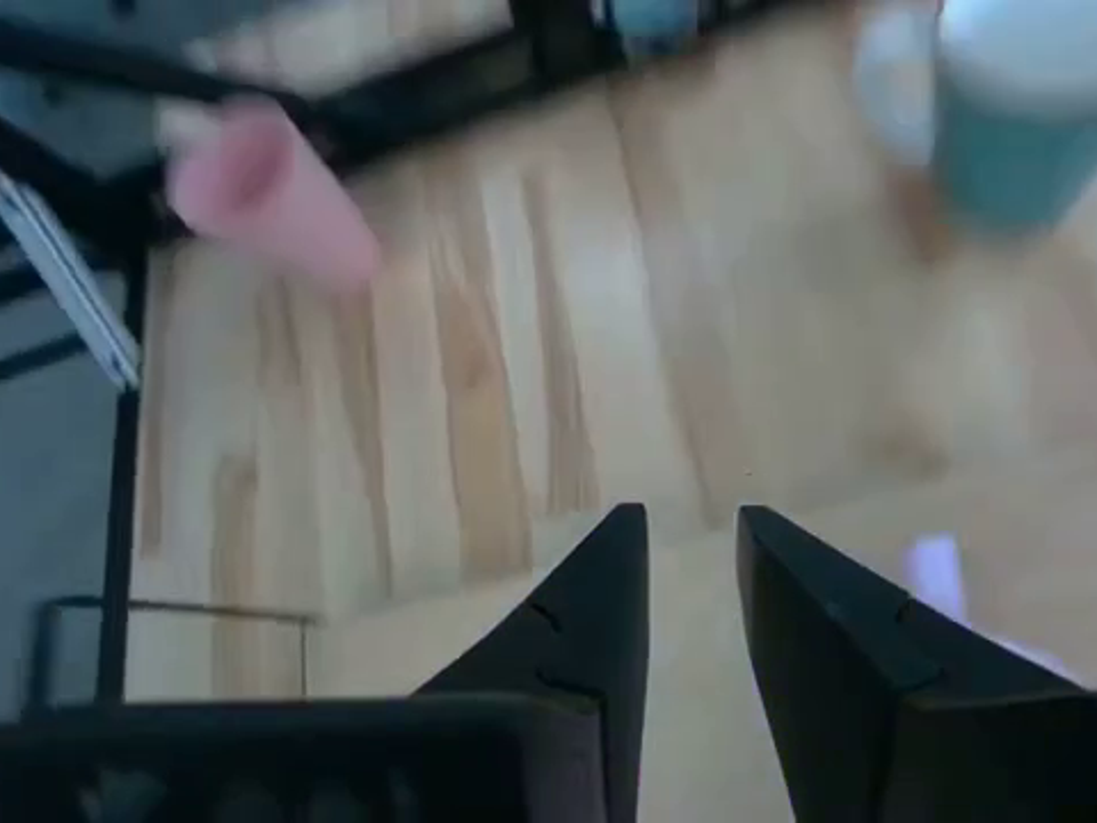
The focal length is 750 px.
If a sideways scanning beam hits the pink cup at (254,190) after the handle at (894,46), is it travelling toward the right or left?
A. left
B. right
A. left
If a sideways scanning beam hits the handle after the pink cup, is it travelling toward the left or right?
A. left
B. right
B. right
